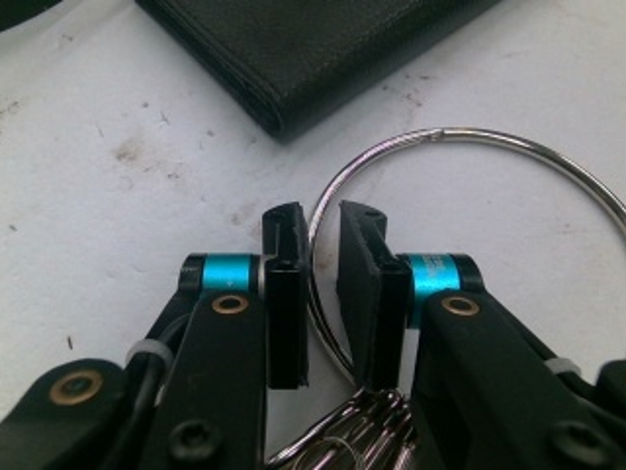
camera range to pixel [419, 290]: 7.7 centimetres
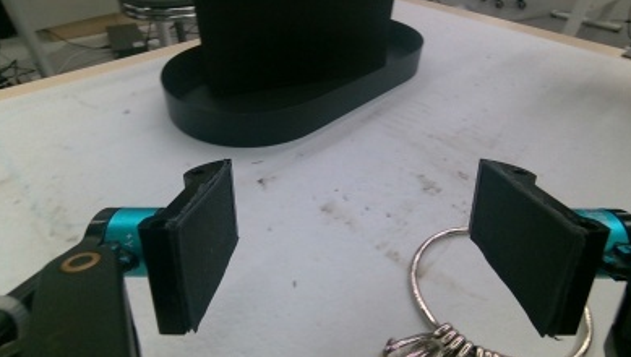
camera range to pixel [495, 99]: 34.9 centimetres
